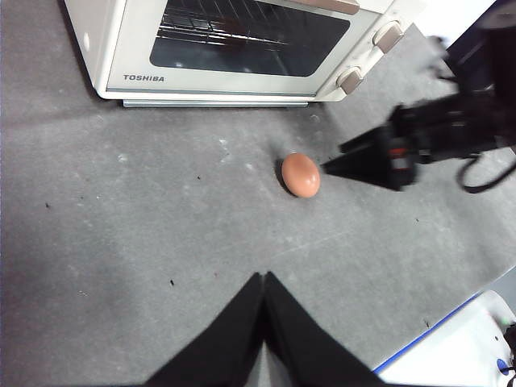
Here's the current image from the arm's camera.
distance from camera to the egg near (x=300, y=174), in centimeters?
Maybe 45.0 cm.
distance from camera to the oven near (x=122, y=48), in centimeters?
Maybe 32.5 cm.
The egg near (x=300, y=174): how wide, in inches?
About 1.9 in.
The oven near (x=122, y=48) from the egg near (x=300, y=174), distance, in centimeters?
Around 23.6 cm.
